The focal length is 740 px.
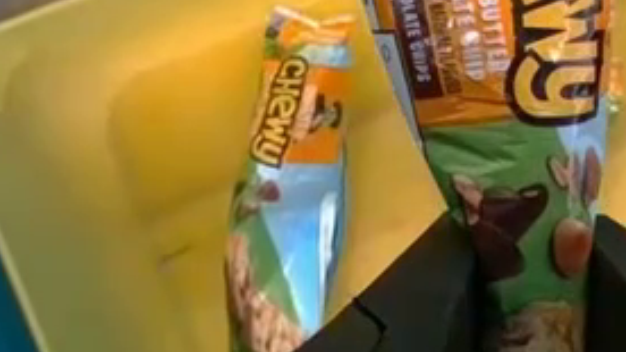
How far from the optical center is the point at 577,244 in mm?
86

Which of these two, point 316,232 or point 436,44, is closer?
point 436,44

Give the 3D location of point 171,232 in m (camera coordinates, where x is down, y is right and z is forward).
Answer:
(0.019, -0.046, 0.265)

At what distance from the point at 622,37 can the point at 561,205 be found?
0.174 m

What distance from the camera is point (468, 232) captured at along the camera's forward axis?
8.9 centimetres

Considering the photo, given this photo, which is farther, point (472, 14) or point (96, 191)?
point (96, 191)

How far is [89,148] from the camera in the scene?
10.51 inches

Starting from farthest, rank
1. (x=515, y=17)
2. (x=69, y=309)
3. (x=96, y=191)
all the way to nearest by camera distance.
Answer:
(x=96, y=191) → (x=69, y=309) → (x=515, y=17)

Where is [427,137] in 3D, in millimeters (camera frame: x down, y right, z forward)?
(-5, 14, 86)

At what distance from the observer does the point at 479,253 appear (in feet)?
0.289

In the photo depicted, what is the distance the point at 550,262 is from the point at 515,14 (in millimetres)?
30

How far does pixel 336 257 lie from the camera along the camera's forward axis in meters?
0.244

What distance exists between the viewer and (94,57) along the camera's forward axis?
0.860 feet

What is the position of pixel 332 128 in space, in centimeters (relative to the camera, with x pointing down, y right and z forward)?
(-1.5, 0.7, 23.2)

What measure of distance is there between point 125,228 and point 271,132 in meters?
0.067

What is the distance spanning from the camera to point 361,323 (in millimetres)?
73

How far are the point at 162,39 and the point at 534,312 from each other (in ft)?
0.645

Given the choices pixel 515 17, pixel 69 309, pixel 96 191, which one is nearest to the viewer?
pixel 515 17

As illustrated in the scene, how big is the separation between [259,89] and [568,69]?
167 mm

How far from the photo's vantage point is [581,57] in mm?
80

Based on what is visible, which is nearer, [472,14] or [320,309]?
[472,14]

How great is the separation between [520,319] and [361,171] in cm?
16.5

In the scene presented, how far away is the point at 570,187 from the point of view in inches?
3.30
